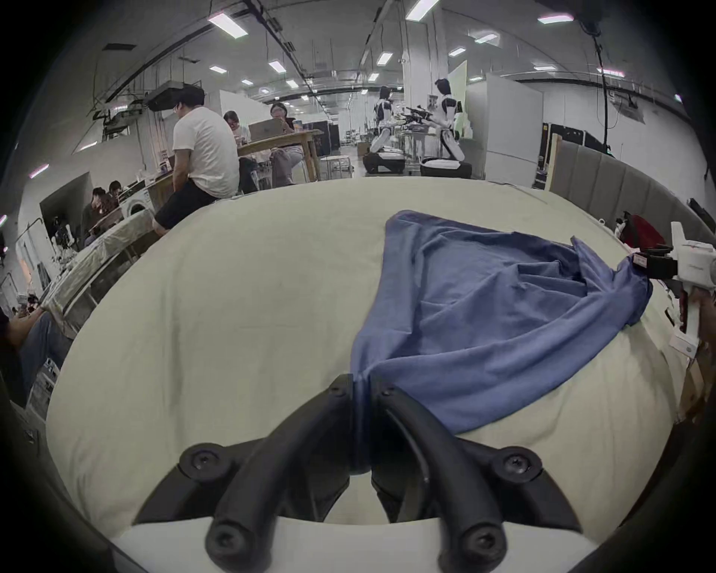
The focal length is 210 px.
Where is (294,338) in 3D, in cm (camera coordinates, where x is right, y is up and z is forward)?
(-7.0, -5.6, 22.2)

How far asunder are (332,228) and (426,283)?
25.6 cm

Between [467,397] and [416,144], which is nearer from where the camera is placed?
[467,397]

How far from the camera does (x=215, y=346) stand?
21.4 cm

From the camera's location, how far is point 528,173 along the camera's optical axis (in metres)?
2.258

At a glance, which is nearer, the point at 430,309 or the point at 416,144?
the point at 430,309

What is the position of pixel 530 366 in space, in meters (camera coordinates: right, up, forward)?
(0.171, -0.079, 0.155)

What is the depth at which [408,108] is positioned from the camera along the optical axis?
1.936m

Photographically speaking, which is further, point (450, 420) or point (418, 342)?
point (418, 342)

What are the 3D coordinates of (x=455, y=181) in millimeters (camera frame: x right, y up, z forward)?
(432, 474, 811)

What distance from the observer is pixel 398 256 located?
30.6cm

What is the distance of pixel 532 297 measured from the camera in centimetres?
21.4

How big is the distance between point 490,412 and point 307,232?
0.431m

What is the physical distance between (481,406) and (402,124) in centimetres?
369.1

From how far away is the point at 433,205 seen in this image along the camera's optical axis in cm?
53.2

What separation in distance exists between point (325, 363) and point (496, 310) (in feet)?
0.640

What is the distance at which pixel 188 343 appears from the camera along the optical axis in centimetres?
21.5

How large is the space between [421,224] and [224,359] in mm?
388

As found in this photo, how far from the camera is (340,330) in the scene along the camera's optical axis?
22.9 centimetres

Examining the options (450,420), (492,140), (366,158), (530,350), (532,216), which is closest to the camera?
(450,420)

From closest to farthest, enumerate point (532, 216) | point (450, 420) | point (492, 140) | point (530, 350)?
point (450, 420) < point (530, 350) < point (532, 216) < point (492, 140)

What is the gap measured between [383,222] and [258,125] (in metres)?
1.891

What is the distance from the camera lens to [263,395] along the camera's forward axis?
169mm
